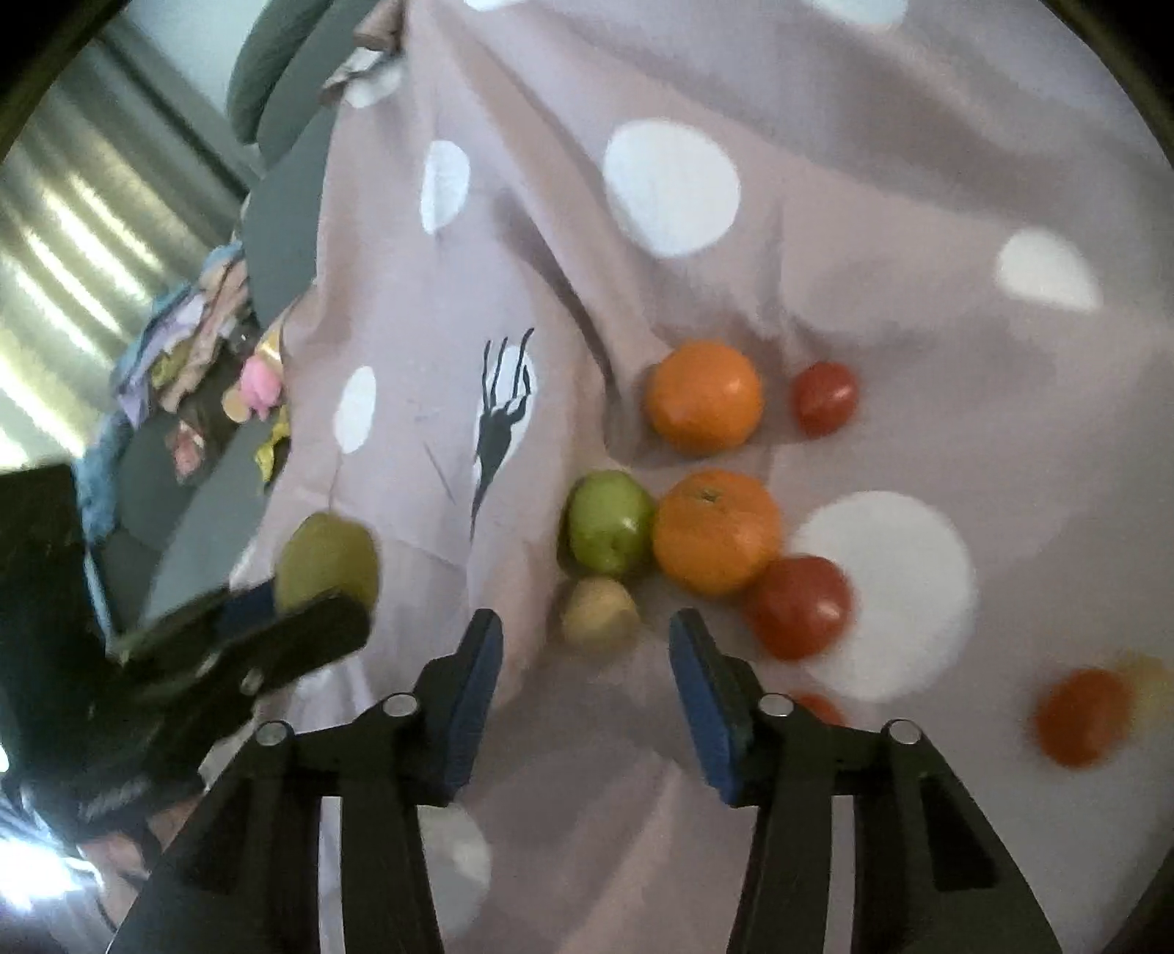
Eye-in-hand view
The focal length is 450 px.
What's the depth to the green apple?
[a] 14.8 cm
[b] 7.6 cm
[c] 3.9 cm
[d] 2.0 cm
[a] 14.8 cm

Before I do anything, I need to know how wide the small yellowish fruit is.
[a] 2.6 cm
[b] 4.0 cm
[a] 2.6 cm

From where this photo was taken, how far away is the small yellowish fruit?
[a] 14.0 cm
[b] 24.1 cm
[a] 14.0 cm

